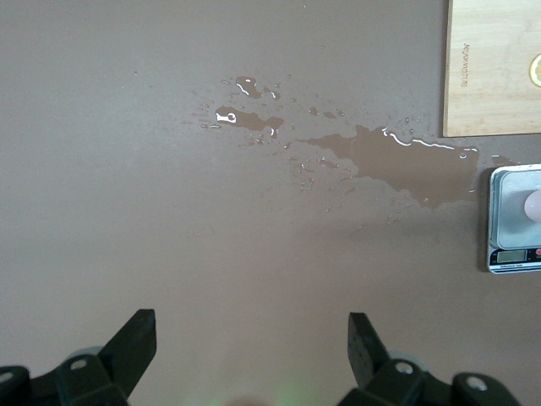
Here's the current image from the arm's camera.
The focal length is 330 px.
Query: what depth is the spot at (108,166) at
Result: Around 606 millimeters.
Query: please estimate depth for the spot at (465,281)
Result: Roughly 646 millimeters.
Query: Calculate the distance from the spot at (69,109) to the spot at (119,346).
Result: ~608 millimeters
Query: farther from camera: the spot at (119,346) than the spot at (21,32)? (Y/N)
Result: N
